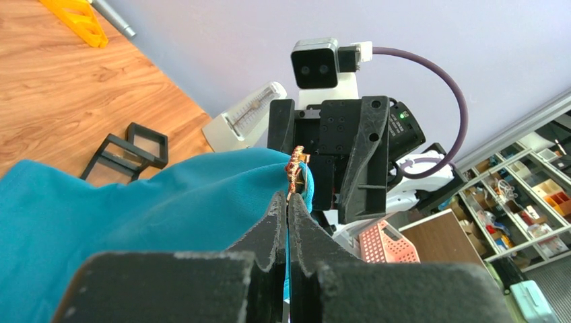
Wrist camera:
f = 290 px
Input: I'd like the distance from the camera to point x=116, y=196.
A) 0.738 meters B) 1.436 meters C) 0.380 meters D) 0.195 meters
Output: C
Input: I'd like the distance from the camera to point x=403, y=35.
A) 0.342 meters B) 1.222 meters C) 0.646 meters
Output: C
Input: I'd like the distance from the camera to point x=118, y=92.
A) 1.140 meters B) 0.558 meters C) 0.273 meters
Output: B
